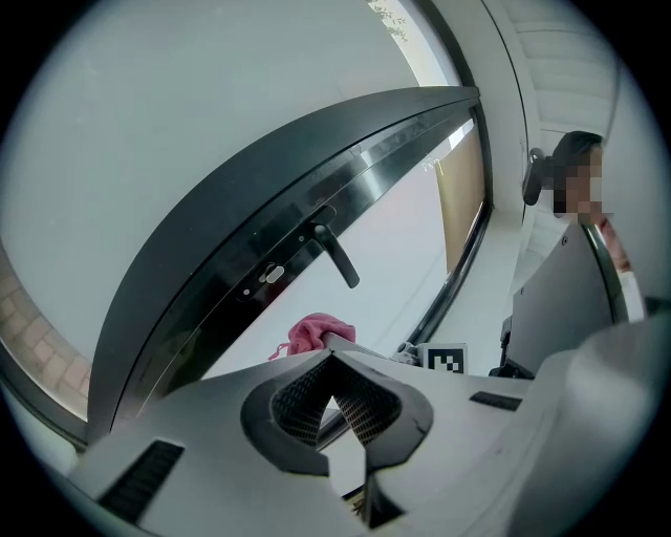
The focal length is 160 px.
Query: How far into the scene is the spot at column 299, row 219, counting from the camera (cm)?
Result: 21.8 centimetres, roughly.
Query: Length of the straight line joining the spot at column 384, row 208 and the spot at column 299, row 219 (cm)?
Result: About 22.7 centimetres, straight-line.
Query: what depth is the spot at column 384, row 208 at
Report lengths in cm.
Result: About 35.7 centimetres.
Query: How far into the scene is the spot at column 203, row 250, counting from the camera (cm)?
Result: It's roughly 15.2 centimetres from the lens.
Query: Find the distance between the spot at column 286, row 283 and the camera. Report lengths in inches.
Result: Its depth is about 10.2 inches.
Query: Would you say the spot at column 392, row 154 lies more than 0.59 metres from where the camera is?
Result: No.
